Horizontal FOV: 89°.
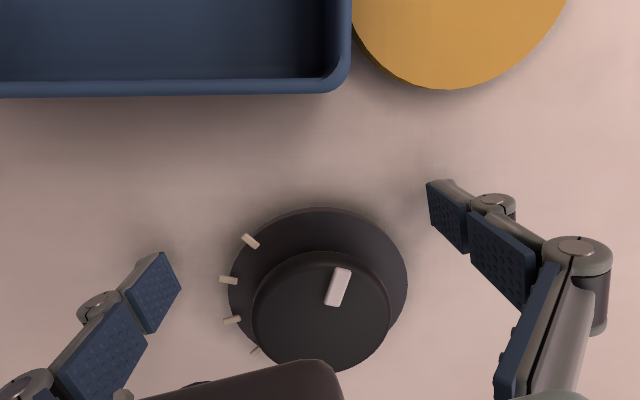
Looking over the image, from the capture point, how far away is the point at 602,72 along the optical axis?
0.537 feet

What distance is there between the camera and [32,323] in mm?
193

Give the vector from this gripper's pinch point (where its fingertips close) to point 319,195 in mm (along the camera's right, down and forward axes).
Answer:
(11, -22, 6)

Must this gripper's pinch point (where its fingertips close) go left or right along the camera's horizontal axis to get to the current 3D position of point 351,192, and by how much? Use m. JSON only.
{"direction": "right", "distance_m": 0.028}

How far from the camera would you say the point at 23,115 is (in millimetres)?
153

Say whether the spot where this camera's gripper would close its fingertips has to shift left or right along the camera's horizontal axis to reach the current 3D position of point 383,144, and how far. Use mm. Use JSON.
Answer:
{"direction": "right", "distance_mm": 44}

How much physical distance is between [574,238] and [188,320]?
198mm

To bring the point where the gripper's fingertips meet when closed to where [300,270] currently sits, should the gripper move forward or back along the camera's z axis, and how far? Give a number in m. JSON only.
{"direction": "back", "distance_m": 0.024}

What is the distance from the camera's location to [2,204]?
0.548 ft

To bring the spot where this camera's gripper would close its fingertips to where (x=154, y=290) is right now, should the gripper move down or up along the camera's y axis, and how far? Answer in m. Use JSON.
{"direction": "down", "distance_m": 0.023}

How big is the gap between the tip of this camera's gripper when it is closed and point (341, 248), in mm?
23

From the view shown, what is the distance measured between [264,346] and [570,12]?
0.712 ft

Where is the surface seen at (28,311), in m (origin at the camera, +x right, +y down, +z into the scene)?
(-0.171, 0.065, 0.190)

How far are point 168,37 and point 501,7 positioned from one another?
5.65 inches

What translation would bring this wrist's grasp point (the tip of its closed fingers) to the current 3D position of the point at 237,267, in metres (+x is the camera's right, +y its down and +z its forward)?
(-0.033, 0.016, 0.000)

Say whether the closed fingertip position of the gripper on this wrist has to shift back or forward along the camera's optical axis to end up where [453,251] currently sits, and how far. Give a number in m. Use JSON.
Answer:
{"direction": "forward", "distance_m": 0.024}

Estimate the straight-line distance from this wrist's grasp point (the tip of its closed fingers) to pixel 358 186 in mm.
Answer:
42

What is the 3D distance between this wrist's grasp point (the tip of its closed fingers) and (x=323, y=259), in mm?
27

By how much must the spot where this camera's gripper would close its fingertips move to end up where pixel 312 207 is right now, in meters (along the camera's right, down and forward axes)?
(0.007, -0.016, -0.003)

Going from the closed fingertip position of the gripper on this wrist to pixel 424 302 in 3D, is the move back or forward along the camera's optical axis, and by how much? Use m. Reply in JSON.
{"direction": "forward", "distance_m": 0.036}
